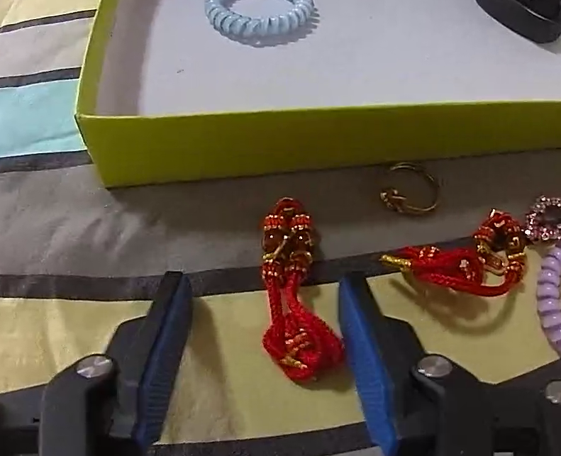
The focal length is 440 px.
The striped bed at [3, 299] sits 12 centimeters from the camera.
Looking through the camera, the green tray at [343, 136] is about 13 centimeters away.
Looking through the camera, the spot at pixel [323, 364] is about 12 centimeters away.
